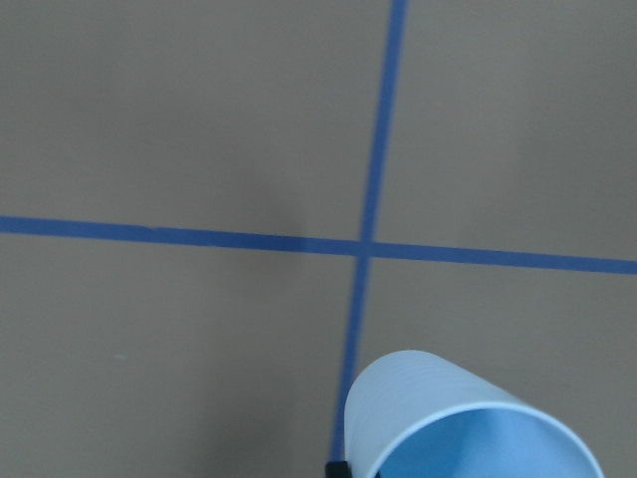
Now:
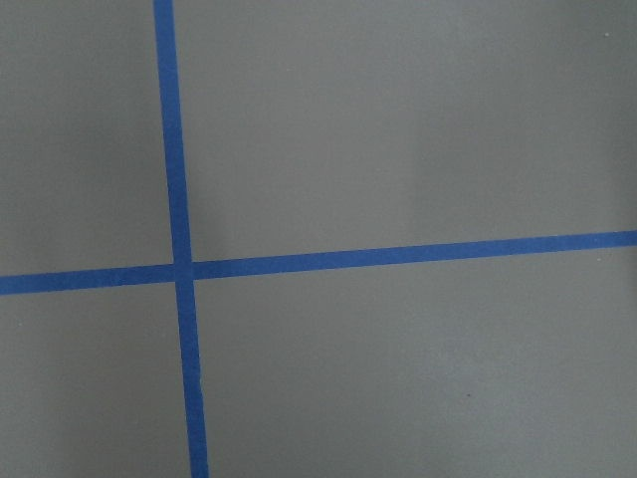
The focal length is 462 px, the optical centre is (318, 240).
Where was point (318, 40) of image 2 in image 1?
[498, 62]
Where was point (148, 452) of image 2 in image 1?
[290, 394]
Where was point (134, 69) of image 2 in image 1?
[340, 64]
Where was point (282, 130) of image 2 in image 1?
[451, 137]
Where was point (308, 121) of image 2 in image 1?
[474, 133]
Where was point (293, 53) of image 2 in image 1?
[474, 70]
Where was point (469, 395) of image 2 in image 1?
[556, 388]
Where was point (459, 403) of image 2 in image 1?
[547, 393]
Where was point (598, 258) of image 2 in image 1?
out of view
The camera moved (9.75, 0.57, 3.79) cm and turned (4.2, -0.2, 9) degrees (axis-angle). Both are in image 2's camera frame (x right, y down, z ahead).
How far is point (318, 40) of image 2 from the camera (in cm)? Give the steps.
In image 1: (498, 62)
Lens distortion: small
Corrected for the turn = (498, 62) rotated by (-4.2, 0.2, -9) degrees = (468, 74)
Parallax in x = 468 - 318 = 150 px
Pixels from centre = 468 - 318 = 150 px
Depth = (focal length * move right - pixels from centre * move ahead) / parallax = (462 * 9.75 - 150 * 3.79) / 150 = (4504.5 - 568.5) / 150 = 3936 / 150 = 26.2 cm
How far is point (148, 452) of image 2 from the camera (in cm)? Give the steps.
In image 1: (290, 394)
Lens distortion: small
Corrected for the turn = (290, 394) rotated by (-4.2, 0.2, -9) degrees = (319, 435)
Parallax in x = 319 - 148 = 171 px
Pixels from centre = 319 - 318 = 1 px
Depth = (focal length * move right - pixels from centre * move ahead) / parallax = (462 * 9.75 - 1 * 3.79) / 171 = (4504.5 - 3.79) / 171 = 4500.71 / 171 = 26.3 cm
